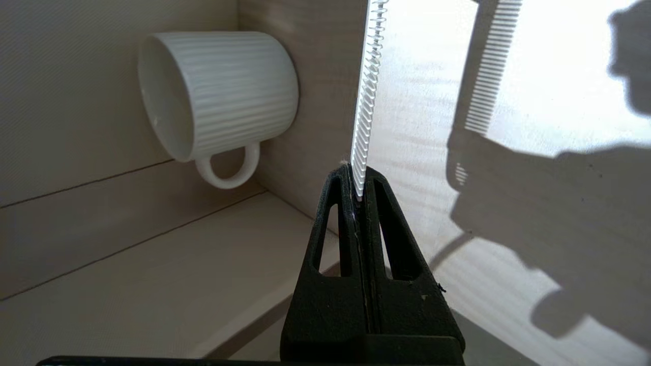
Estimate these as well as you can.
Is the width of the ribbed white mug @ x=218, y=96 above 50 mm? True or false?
true

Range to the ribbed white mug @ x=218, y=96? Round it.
Somewhere near 23 cm.

